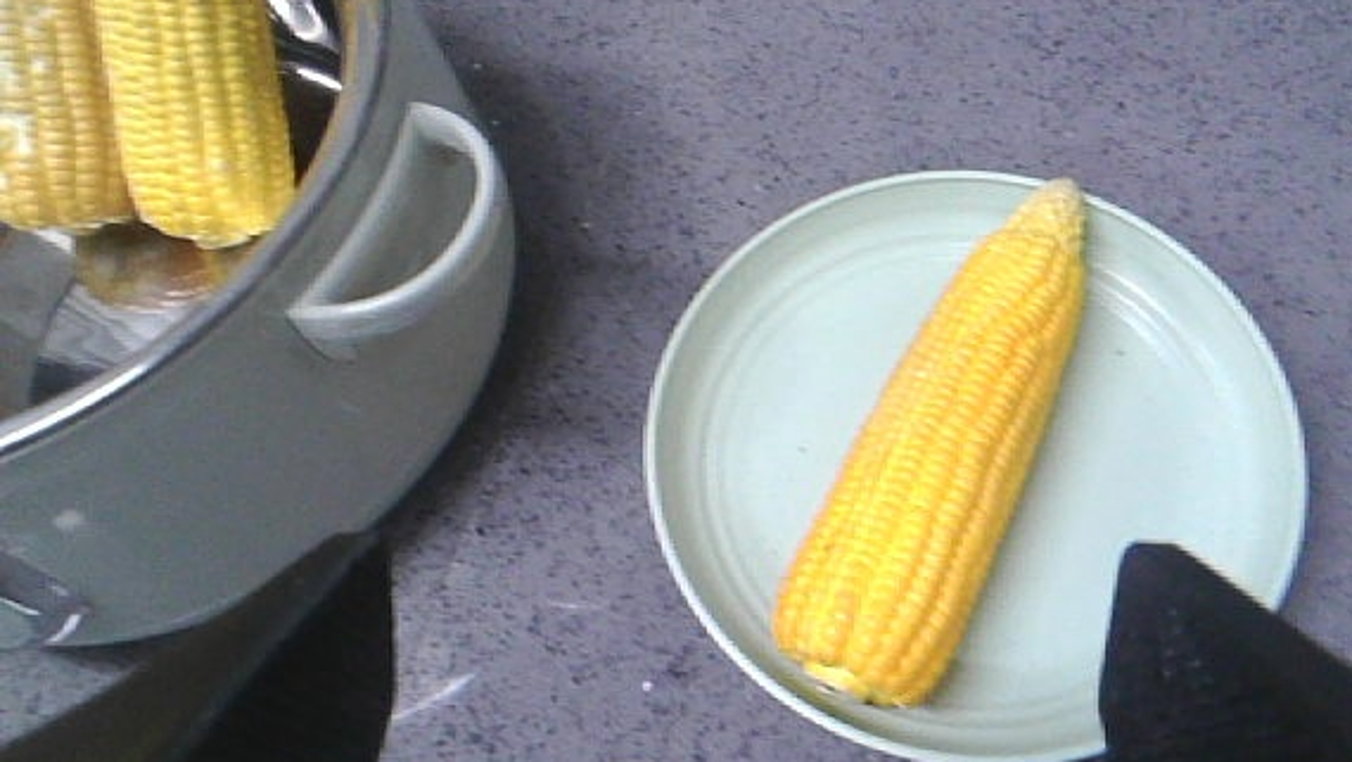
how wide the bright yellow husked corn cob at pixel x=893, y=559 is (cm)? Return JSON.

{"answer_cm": 4.8}

